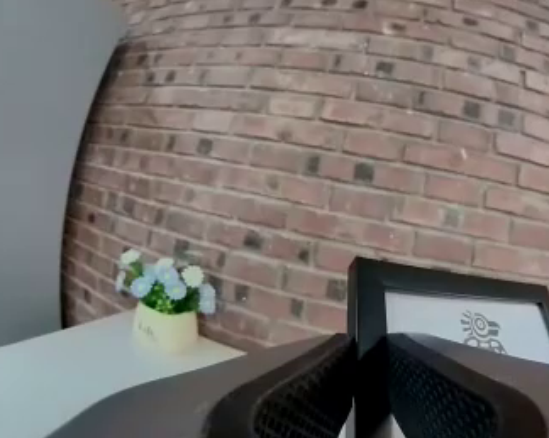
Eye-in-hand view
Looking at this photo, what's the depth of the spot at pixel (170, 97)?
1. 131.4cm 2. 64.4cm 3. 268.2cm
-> 2
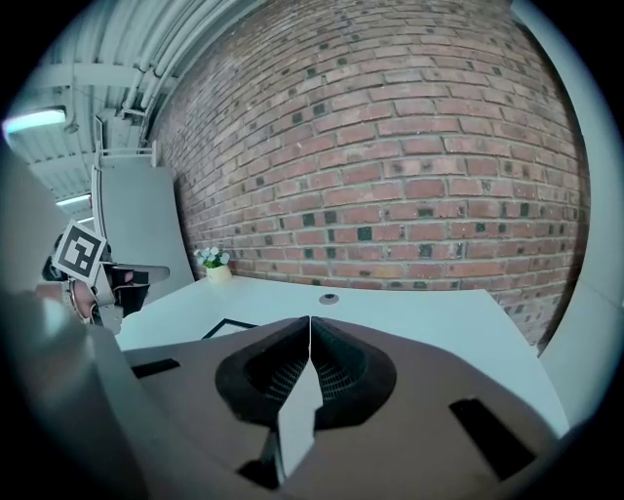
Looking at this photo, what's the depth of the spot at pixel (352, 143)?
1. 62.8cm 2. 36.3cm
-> 2
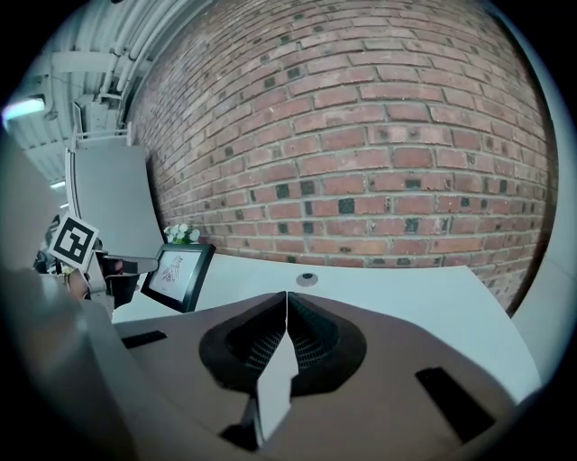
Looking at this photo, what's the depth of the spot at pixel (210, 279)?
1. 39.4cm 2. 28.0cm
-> 1
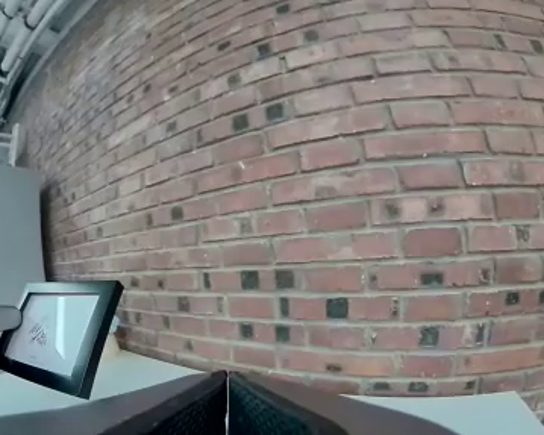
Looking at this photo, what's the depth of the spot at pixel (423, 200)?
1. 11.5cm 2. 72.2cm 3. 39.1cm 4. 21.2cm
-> 3
